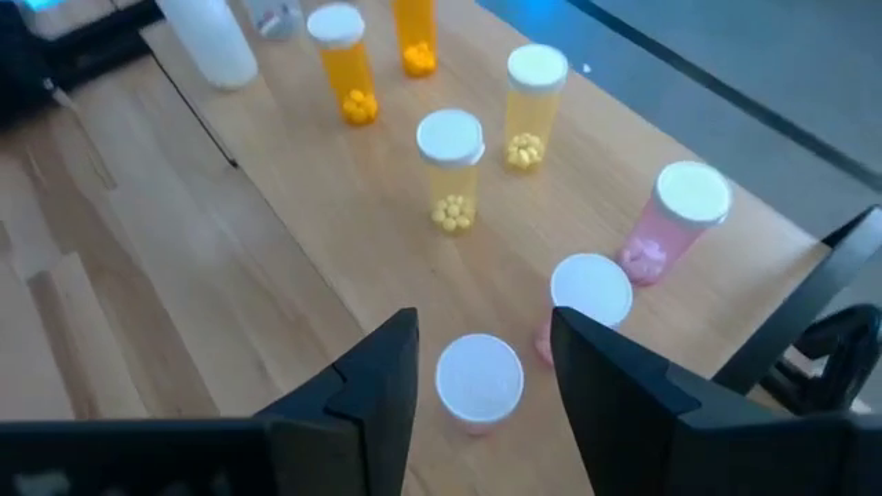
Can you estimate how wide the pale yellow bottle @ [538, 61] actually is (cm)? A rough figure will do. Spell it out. Two centimetres.
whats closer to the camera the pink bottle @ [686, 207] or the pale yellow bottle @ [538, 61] The pink bottle.
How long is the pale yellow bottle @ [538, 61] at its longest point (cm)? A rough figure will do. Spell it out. Seven centimetres.
